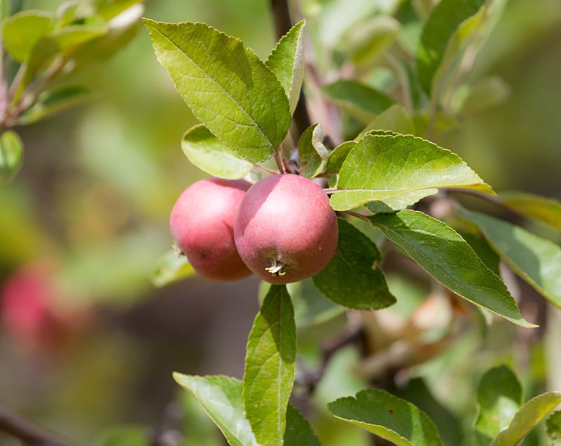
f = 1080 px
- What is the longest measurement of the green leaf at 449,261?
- 3.0 in
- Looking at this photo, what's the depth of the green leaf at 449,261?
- 17.1 in
